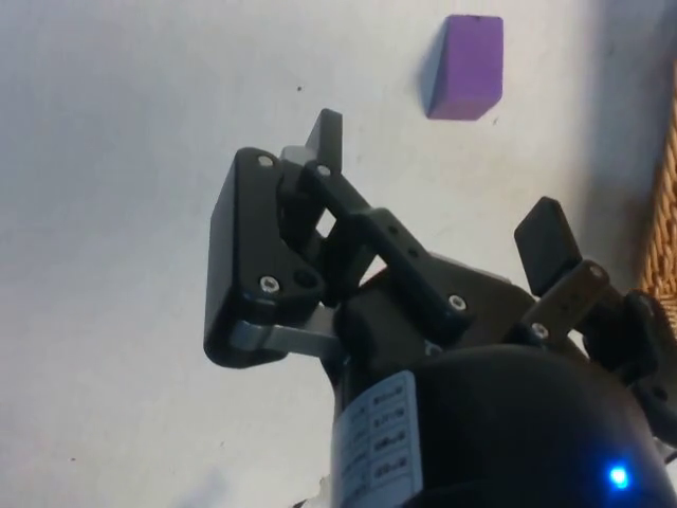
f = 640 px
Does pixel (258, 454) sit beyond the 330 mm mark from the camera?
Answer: yes
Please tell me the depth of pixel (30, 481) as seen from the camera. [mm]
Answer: I'd estimate 590 mm.
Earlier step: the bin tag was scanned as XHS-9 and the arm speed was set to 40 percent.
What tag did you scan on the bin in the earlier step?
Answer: XHS-9
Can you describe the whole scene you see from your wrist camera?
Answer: My black gripper reaches over a pale surface, with a blue light glowing on its body and a printed label on its side. A purple block sits on the surface near the top of the view. Part of a woven, wicker-like object shows along the right edge.
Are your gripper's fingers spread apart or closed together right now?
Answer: Spread apart
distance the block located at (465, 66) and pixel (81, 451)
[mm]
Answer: My estimate is 457 mm.
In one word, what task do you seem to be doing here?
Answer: Picking
